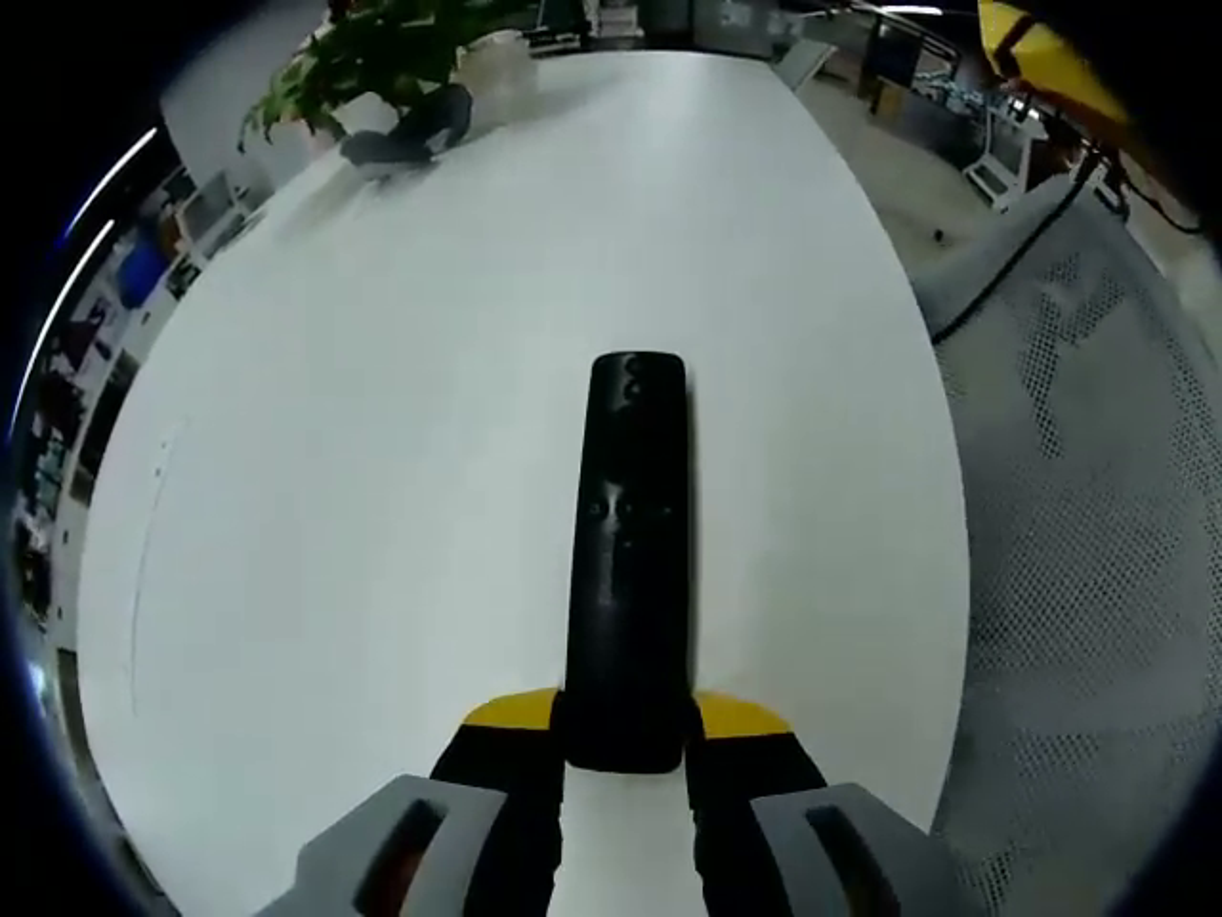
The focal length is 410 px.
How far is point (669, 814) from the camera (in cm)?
11.0
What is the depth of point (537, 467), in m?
0.159
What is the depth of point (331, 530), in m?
0.153
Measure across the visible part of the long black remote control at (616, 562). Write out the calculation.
Real size ≈ 3.7 cm
Edge pixels: (573, 562), (690, 562)
Apparent size = 690 - 573 = 117 px
